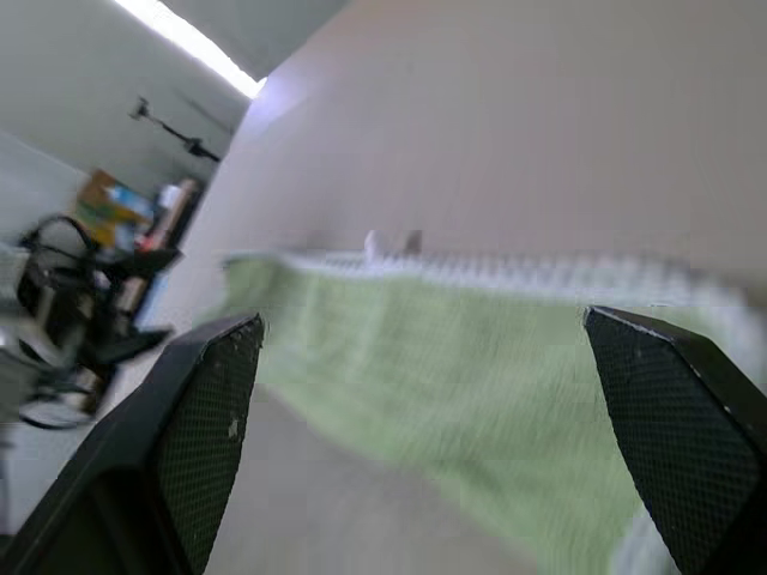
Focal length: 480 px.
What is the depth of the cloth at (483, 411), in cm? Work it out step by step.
Physical size ≈ 11.7 cm
Edges: (481, 524), (488, 261)
Size in pixels = √((488 − 481)² + (524 − 261)²) = 263 px
Depth = focal length × physical size ÷ size in pixels = 480 × 11.7 ÷ 263 = 21.4 cm
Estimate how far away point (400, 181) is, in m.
0.331
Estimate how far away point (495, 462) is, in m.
0.185
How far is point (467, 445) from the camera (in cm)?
19.9
